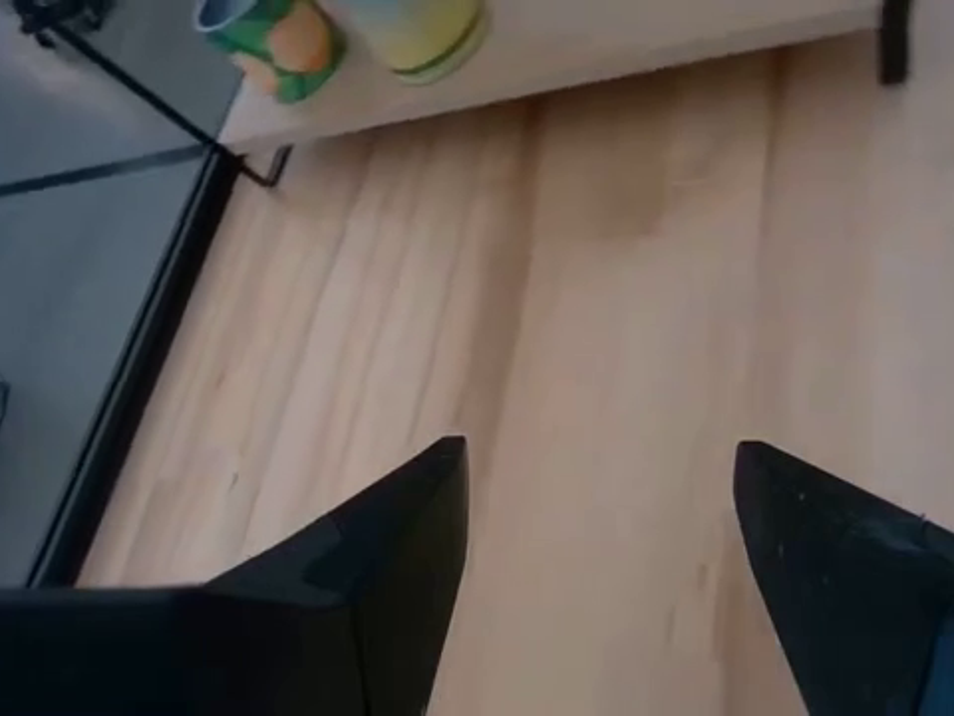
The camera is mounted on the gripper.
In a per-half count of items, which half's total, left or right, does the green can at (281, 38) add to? Left
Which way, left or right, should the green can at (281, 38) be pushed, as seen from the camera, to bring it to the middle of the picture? Right
